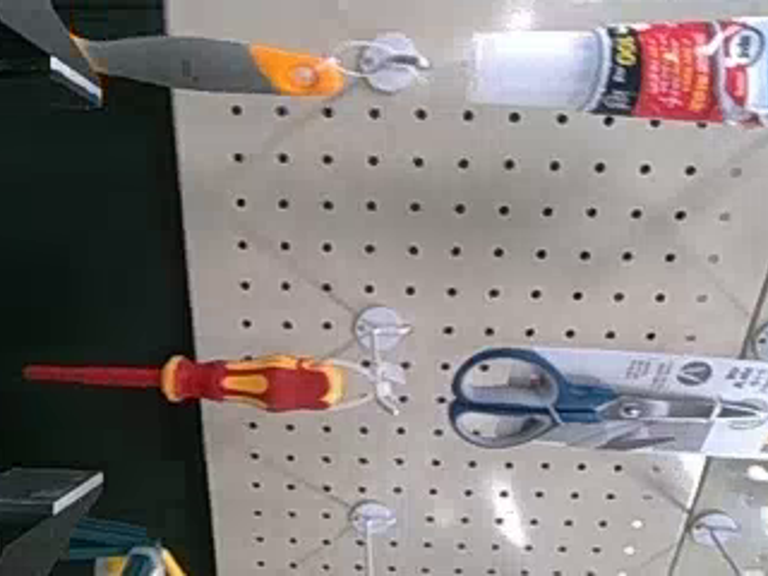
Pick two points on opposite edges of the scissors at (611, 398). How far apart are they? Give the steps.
True span ~ 14.4 cm
Opposite edges: (457, 398), (718, 398)
Apparent span = 718 - 457 = 261 px
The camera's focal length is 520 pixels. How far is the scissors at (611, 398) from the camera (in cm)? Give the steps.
Depth = focal length * true span / apparent span = 520 * 14.4 / 261 = 28.7 cm
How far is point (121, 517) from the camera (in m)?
0.464
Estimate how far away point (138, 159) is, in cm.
35.6
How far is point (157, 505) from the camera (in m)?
0.457
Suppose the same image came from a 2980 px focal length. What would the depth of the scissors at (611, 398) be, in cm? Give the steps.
Depth = focal length * true span / apparent span = 2980 * 14.4 / 261 = 164.4 cm
